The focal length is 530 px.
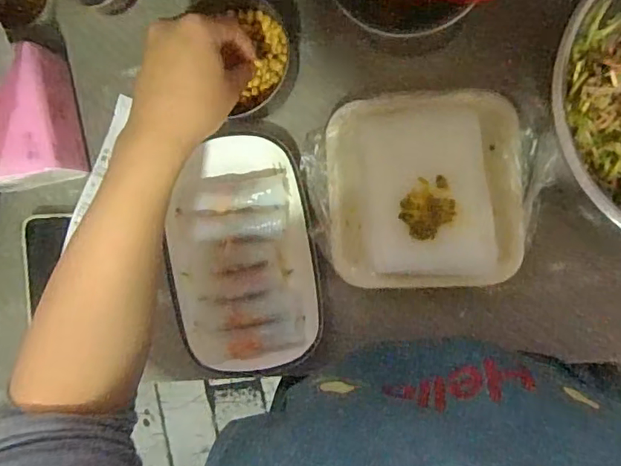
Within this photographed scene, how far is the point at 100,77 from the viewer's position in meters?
0.50

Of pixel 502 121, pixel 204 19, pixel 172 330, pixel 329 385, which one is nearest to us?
pixel 329 385

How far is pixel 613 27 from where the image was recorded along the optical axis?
0.38 meters

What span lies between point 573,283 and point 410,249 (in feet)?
0.48

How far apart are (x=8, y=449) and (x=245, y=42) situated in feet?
1.01

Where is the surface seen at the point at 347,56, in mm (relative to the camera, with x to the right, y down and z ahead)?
(32, -151, 453)

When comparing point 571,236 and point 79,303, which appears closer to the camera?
point 79,303

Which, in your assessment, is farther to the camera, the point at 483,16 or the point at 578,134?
the point at 483,16

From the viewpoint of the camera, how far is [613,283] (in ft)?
1.35

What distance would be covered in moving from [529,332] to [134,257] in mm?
310

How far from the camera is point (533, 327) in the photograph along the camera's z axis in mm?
426

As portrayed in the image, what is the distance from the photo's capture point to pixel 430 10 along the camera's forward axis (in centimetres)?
43.3

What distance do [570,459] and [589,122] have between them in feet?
0.88

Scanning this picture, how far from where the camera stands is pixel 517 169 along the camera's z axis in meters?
0.40

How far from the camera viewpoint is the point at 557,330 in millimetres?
421

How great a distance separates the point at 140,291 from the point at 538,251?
30.8 centimetres

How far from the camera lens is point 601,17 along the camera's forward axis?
0.37 m

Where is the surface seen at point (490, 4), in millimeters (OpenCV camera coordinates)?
(145, -185, 420)

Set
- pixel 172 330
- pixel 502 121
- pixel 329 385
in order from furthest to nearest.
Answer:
pixel 172 330 → pixel 502 121 → pixel 329 385

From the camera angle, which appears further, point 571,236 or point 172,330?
point 172,330

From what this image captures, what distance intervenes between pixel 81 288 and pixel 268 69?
232 mm

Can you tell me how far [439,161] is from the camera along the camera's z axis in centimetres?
38.0

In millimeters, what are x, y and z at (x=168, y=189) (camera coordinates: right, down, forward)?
(-93, -29, 356)
